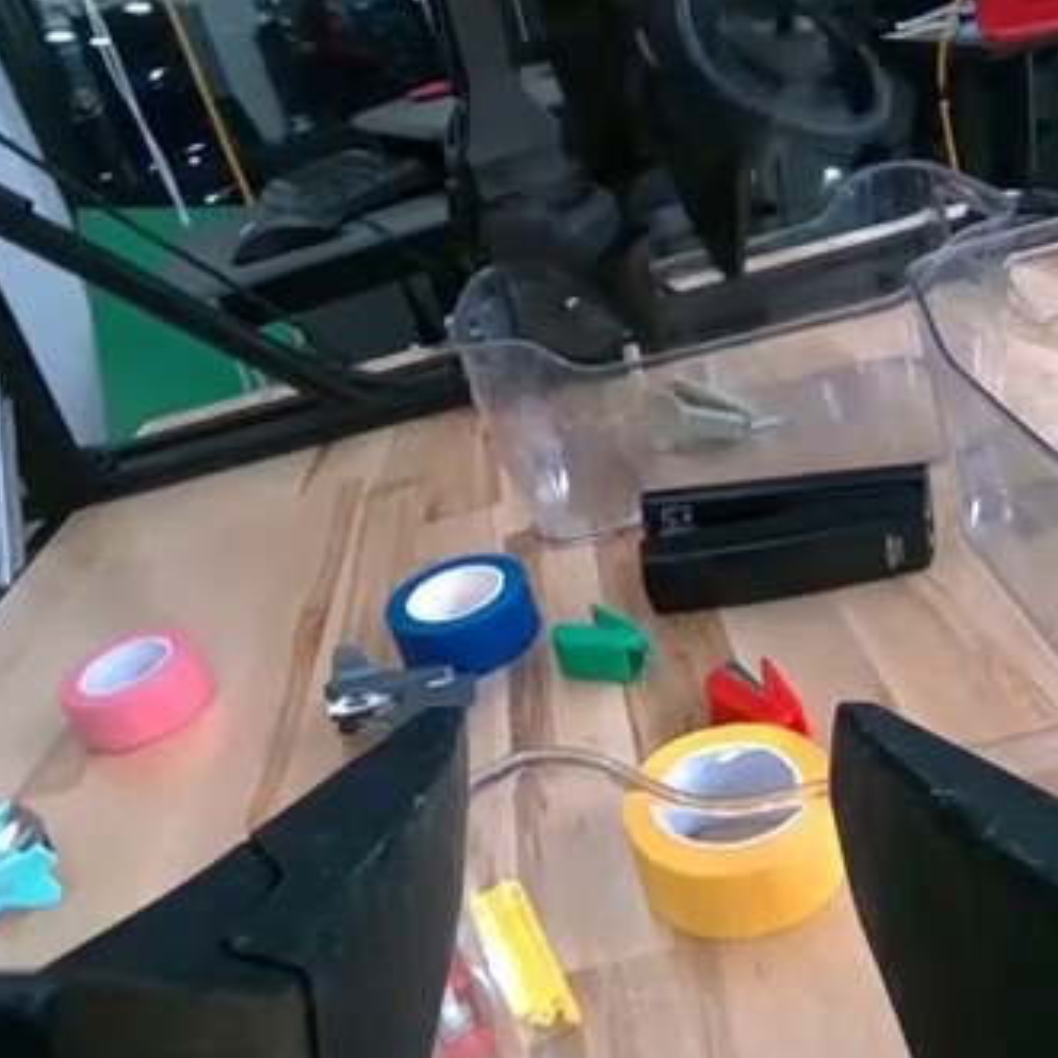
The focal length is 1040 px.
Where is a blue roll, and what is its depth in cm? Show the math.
Position in the image: (465, 612)
Edges: (394, 640), (531, 595)
Apparent size = sqrt((531 - 394)^2 + (640 - 595)^2) = 144 px
True size ≈ 5.8 cm
Depth = focal length * true size / apparent size = 1040 * 5.8 / 144 = 41.9 cm
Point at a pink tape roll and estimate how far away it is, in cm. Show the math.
Position in the image: (139, 692)
Edges: (70, 725), (199, 660)
Apparent size = sqrt((199 - 70)^2 + (725 - 660)^2) = 144 px
True size ≈ 5.8 cm
Depth = focal length * true size / apparent size = 1040 * 5.8 / 144 = 41.9 cm
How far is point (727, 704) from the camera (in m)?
0.34
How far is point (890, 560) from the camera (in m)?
0.40
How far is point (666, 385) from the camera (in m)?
0.46
